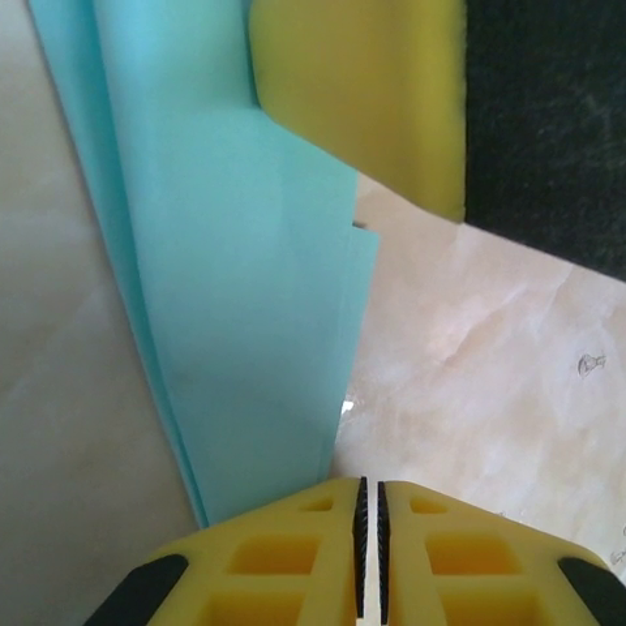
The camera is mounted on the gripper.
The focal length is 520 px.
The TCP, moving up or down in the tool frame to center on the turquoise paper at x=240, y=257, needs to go 4.5 centimetres up.
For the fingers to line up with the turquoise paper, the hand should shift 2.1 centimetres to the left.
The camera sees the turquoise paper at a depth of 7.9 centimetres.
